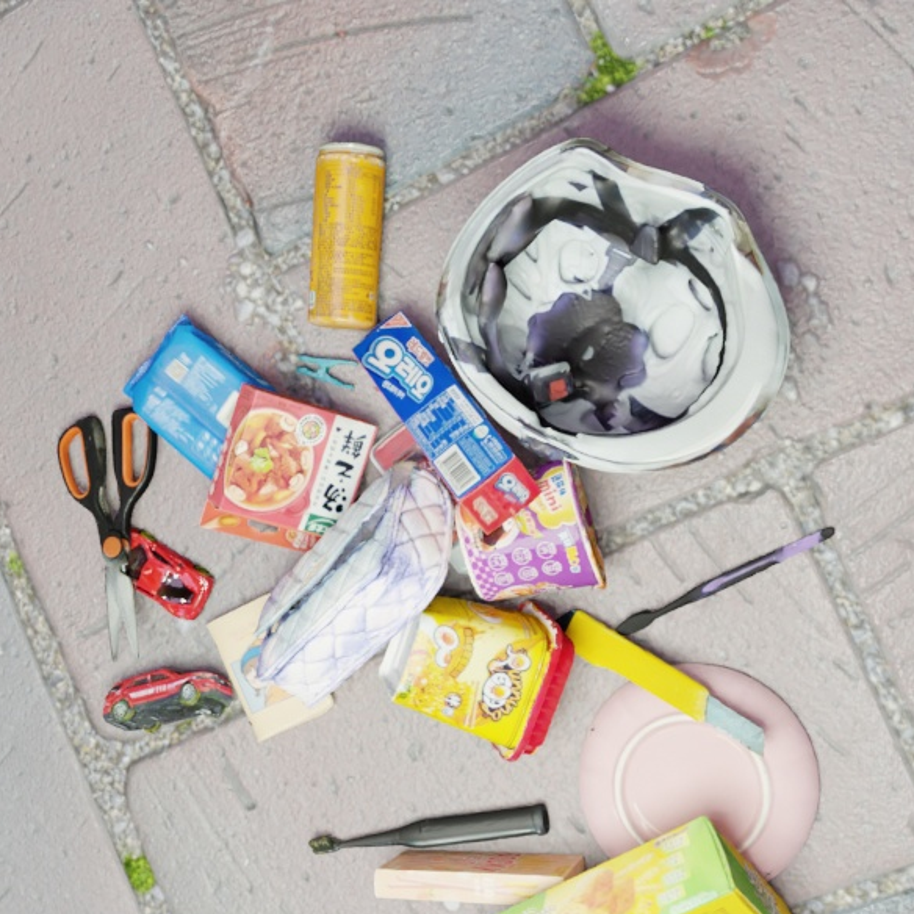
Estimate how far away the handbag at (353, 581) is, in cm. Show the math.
Opposite edges: (445, 489), (261, 683)
Real size ≈ 21.3 cm
Apparent size = √((445 − 261)² + (683 − 489)²) = 267 px
Focal length ≈ 1440 px
Distance from the camera = focal length × real size / apparent size = 1440 × 21.3 / 267 = 114.9 cm
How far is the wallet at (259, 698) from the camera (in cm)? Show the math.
Opposite edges: (244, 603), (299, 725)
Real size ≈ 11.7 cm
Apparent size = √((299 − 244)² + (725 − 603)²) = 134 px
Distance from the camera = focal length × real size / apparent size = 1440 × 11.7 / 134 = 125.7 cm
